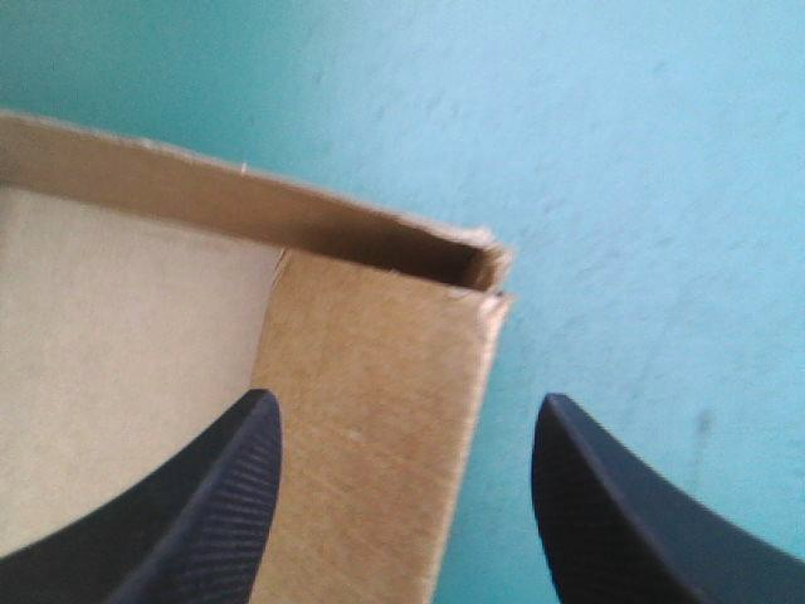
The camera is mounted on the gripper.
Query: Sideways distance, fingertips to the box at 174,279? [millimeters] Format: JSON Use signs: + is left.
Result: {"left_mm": 99}
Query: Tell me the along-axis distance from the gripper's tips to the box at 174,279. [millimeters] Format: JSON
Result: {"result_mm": 146}
